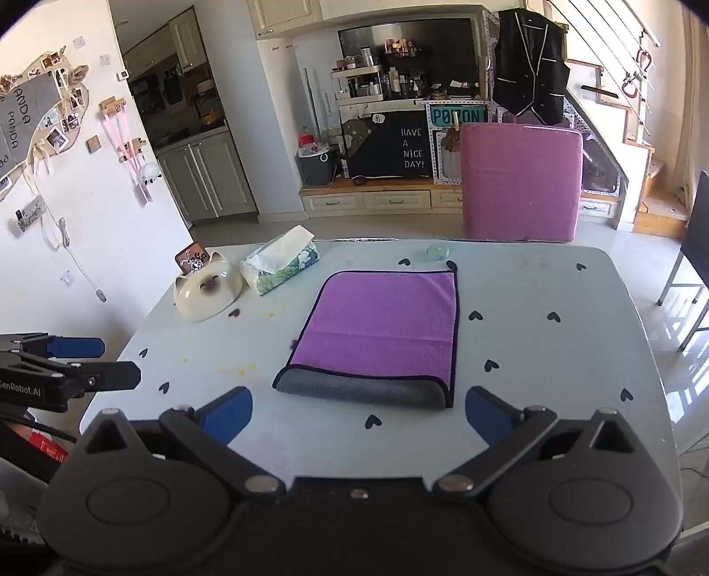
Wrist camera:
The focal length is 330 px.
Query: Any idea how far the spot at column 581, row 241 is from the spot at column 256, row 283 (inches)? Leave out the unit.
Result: 82.1
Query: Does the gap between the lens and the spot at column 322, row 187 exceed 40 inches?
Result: Yes.
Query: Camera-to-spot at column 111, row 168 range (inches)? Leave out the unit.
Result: 37.5
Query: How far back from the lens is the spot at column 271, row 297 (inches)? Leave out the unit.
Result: 29.0
